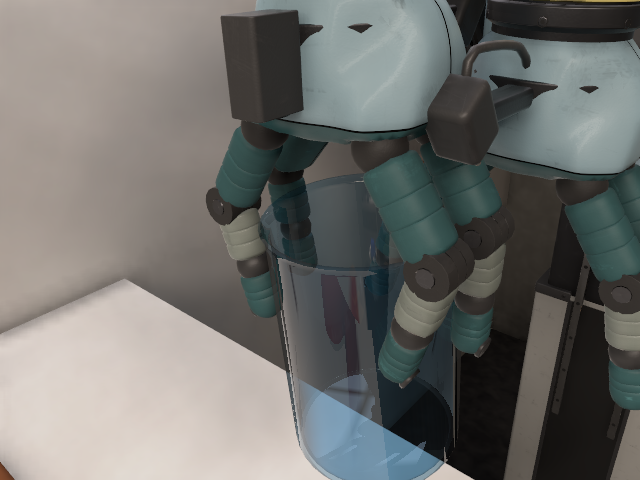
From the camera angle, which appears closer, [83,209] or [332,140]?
[332,140]

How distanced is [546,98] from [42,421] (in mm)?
602

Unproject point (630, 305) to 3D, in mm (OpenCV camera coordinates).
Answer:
(122, 26, 221)

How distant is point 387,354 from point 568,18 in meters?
0.138

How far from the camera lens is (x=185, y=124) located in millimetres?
882

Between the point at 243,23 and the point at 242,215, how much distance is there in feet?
0.328

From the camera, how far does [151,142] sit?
2.771ft

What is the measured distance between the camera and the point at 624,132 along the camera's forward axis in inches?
8.25

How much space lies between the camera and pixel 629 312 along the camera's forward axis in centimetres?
22.2

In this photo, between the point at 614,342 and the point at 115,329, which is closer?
the point at 614,342

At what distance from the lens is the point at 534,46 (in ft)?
0.696

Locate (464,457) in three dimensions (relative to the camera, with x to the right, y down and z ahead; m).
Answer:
(0.434, 0.653, 1.690)

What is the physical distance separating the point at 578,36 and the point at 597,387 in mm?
766

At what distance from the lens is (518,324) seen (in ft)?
7.147

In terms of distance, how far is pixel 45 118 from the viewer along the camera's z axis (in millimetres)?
717

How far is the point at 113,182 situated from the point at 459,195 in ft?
2.311

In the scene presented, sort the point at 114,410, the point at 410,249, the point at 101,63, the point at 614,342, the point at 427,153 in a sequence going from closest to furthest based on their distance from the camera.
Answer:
1. the point at 410,249
2. the point at 427,153
3. the point at 614,342
4. the point at 114,410
5. the point at 101,63

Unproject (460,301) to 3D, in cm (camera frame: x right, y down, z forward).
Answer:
(5.7, 2.5, 22.7)

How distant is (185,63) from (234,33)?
2.426 ft

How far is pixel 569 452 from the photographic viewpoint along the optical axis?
2.989ft

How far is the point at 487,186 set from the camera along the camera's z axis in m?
0.209

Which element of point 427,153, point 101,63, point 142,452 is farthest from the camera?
point 101,63

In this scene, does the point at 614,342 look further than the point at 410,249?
Yes
